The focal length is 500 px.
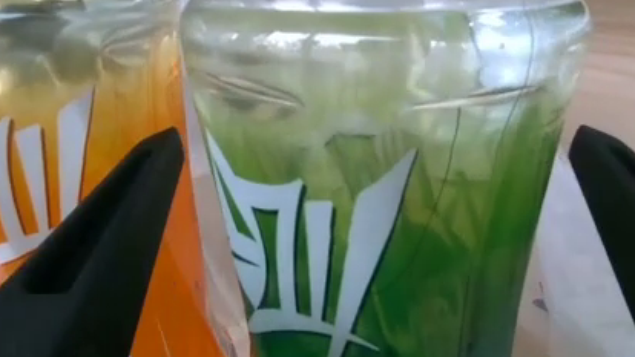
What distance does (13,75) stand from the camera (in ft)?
0.337

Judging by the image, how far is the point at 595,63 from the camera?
0.352m

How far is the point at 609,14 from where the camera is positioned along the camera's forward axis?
33.2cm

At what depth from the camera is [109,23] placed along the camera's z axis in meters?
0.110

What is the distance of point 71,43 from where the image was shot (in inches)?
4.18

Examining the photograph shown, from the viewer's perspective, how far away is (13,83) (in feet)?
0.338

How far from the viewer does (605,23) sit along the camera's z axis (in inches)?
13.24

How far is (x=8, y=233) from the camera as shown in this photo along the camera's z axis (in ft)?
0.369
